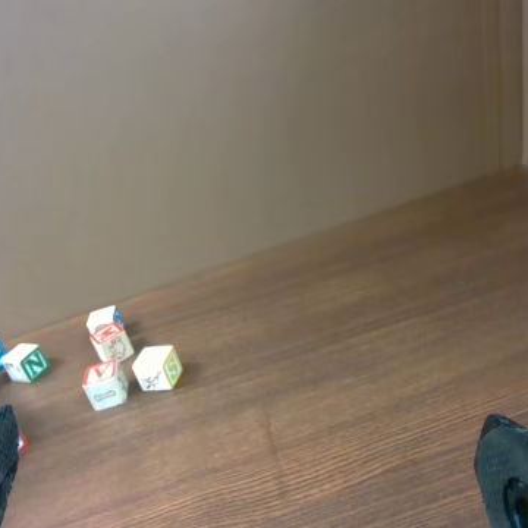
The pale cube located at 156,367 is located 34 cm from the end effector's fingertips.
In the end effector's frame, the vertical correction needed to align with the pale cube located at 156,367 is 19 cm down.
